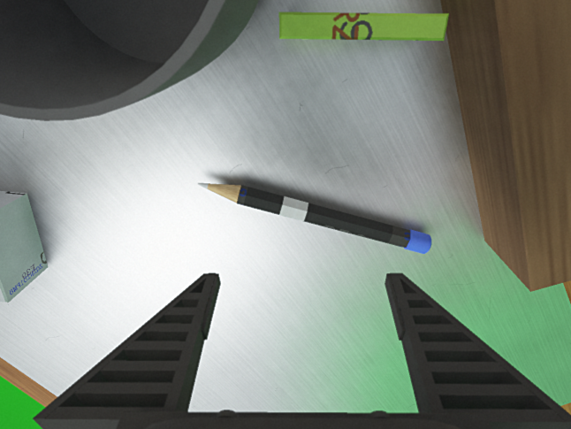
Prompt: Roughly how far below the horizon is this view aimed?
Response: 64 degrees

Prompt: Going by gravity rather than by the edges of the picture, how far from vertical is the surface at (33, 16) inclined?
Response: 5 degrees

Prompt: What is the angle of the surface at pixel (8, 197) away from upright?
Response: 0 degrees

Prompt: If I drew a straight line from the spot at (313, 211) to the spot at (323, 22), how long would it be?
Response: 8.3 cm

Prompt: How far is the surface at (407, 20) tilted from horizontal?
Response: 1 degree

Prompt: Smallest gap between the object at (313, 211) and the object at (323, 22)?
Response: 6.6 cm

